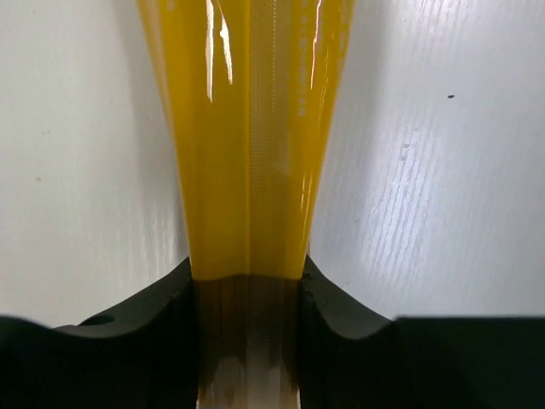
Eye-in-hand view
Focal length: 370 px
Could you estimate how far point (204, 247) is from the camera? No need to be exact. 4 in
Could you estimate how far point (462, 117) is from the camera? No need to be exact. 6 in
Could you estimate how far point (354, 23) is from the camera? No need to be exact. 5 in
